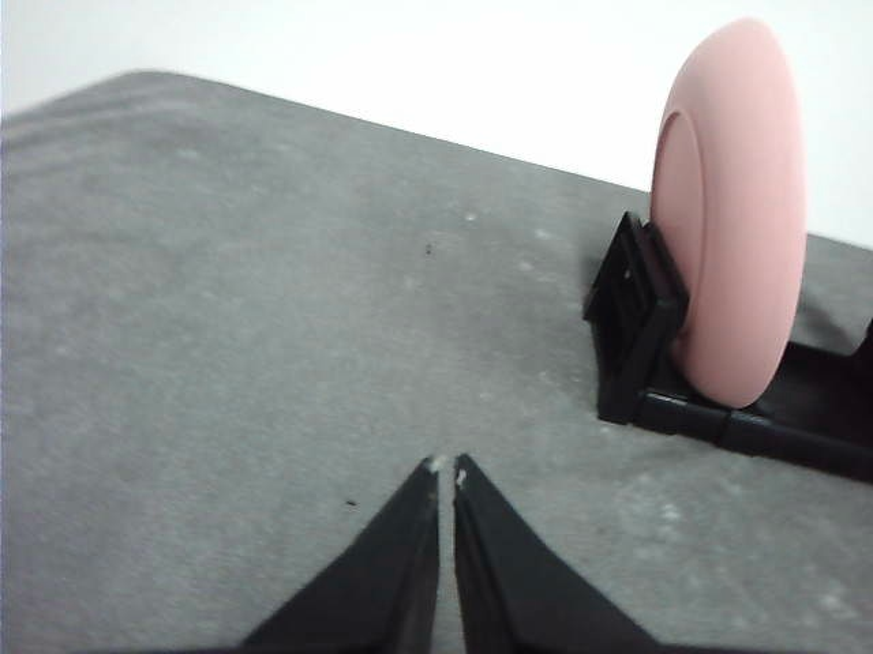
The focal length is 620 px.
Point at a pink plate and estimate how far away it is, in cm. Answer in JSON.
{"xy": [729, 194], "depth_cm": 25.9}
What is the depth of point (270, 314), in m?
0.353
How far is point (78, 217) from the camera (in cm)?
39.2
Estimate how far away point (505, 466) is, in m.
0.293
